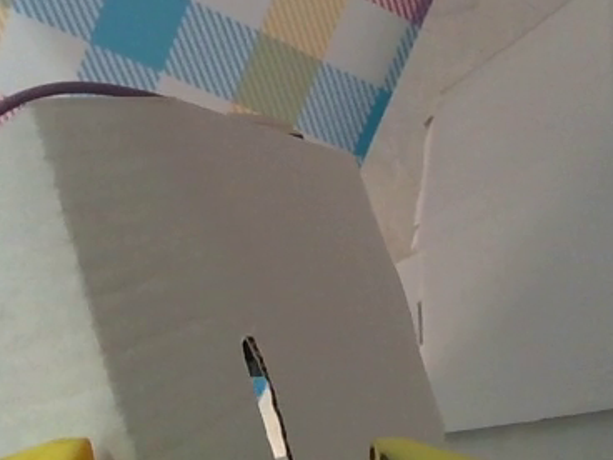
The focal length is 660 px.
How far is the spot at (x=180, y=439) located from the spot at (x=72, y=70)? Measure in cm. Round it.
Approximately 67 centimeters.
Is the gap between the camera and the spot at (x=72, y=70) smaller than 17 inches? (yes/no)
No.
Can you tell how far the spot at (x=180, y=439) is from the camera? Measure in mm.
Approximately 101 millimeters.
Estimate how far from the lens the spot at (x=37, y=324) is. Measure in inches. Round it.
Somewhere near 4 inches.
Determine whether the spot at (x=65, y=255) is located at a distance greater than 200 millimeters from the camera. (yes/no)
No.
